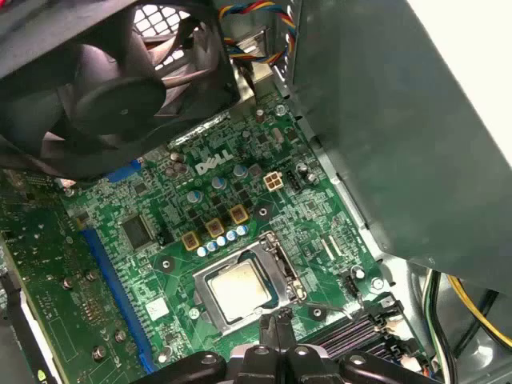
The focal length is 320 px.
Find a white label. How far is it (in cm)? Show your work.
Pixel: (203, 167)
Edge pixels: (196, 171), (228, 153)
Span in the image = √((228 - 196)² + (171 - 153)²) = 37 px
True span ≈ 2.5 cm
Distance from the camera = focal length · true span / span in the image = 320 · 2.5 / 37 = 21.6 cm
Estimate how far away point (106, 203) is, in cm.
22.4
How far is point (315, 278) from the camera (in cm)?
20.9
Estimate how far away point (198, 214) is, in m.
0.218
